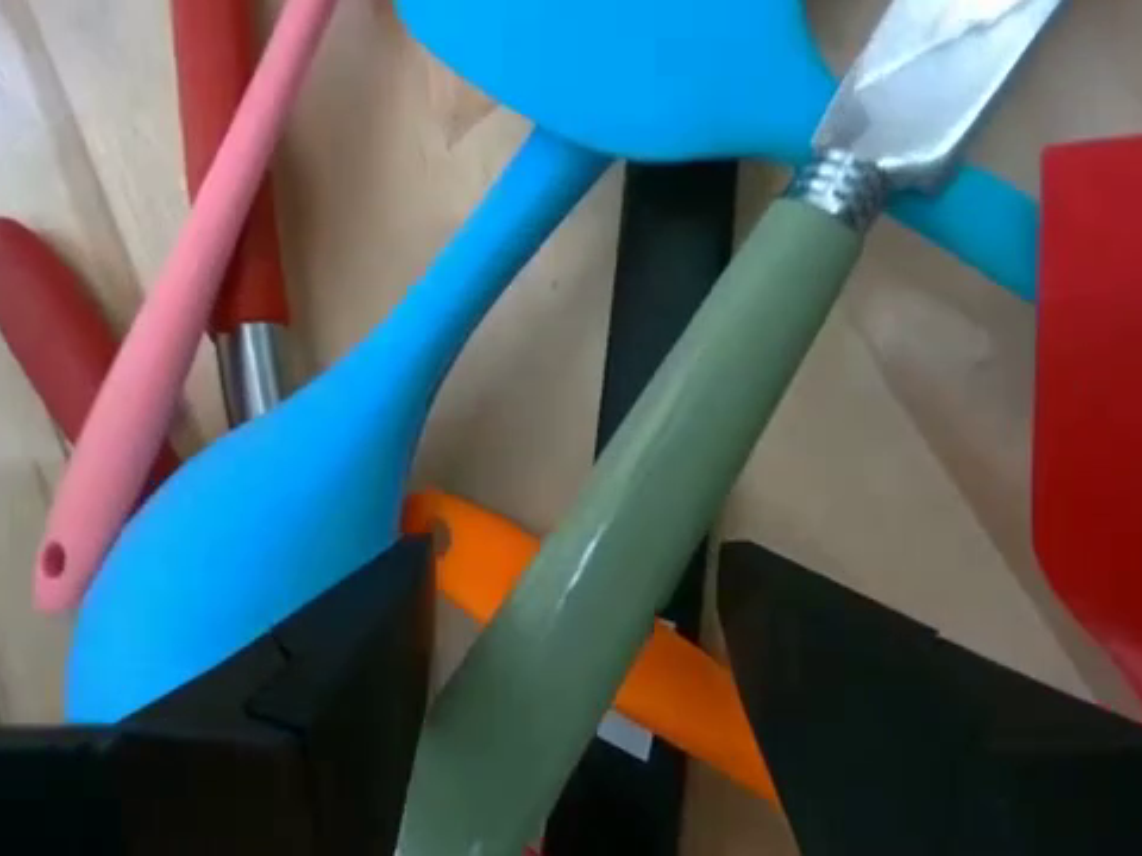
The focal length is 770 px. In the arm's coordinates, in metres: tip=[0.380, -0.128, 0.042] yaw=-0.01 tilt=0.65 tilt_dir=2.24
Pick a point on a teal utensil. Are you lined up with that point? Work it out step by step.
Teal utensil: pixel (526, 697)
Where the gripper would land if lowered straight down: (580, 570)
Error right in the picture ≈ -0.001 m
Error up in the picture ≈ -0.015 m
Picture right, in the arm's axes = (cos(yaw), sin(yaw)) = (cos(-0.01), sin(-0.01)) = (1.000, -0.010)
Picture up, in the arm's axes = (-sin(yaw), cos(yaw)) = (0.010, 1.000)
Move = error right × picture right + error up × picture up = -0.001 × (1.000, -0.010) + (-0.015) × (0.010, 1.000) = (-0.001, -0.015) m
Goal = tip + move = (0.380, -0.128) + (-0.001, -0.015) = (0.379, -0.143) m
Distance to move = √((-0.001)² + (-0.015)²) = 0.015 m
Lined up (within 0.02 m)? 0.015 < 0.02, so yes
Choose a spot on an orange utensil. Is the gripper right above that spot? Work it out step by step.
Orange utensil: pixel (679, 697)
Where the gripper would land if lowered straight down: (580, 570)
Error right in the picture ≈ 0.007 m
Error up in the picture ≈ -0.021 m
Picture right, in the arm's axes = (cos(yaw), sin(yaw)) = (cos(-0.01), sin(-0.01)) = (1.000, -0.010)
Picture up, in the arm's axes = (-sin(yaw), cos(yaw)) = (0.010, 1.000)
Move = error right × picture right + error up × picture up = 0.007 × (1.000, -0.010) + (-0.021) × (0.010, 1.000) = (0.007, -0.021) m
Goal = tip + move = (0.380, -0.128) + (0.007, -0.021) = (0.387, -0.149) m
Distance to move = √(0.007² + (-0.021)²) = 0.022 m
Lined up (within 0.02 m)? 0.022 ≥ 0.02, so no
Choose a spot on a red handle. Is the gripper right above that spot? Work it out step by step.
Red handle: pixel (51, 322)
Where the gripper would land if lowered straight down: (580, 570)
Error right in the picture ≈ -0.148 m
Error up in the picture ≈ 0.060 m
Picture right, in the arm's axes = (cos(yaw), sin(yaw)) = (cos(-0.01), sin(-0.01)) = (1.000, -0.010)
Picture up, in the arm's axes = (-sin(yaw), cos(yaw)) = (0.010, 1.000)
Move = error right × picture right + error up × picture up = -0.148 × (1.000, -0.010) + 0.060 × (0.010, 1.000) = (-0.147, 0.061) m
Goal = tip + move = (0.380, -0.128) + (-0.147, 0.061) = (0.233, -0.067) m
Distance to move = √((-0.147)² + 0.061²) = 0.159 m
Lined up (within 0.02 m)? 0.159 ≥ 0.02, so no
